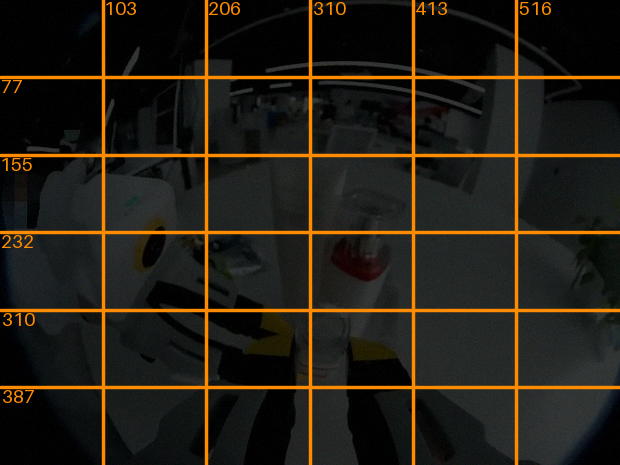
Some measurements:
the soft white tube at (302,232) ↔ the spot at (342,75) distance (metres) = 4.282
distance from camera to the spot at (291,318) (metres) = 0.225
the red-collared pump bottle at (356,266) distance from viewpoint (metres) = 0.134
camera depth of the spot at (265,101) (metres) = 3.238
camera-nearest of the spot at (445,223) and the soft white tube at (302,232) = soft white tube at (302,232)
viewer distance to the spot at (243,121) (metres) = 2.686
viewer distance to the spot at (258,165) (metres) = 0.788
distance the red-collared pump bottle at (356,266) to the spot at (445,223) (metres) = 0.465
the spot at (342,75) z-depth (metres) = 2.965
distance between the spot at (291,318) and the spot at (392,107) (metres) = 4.079
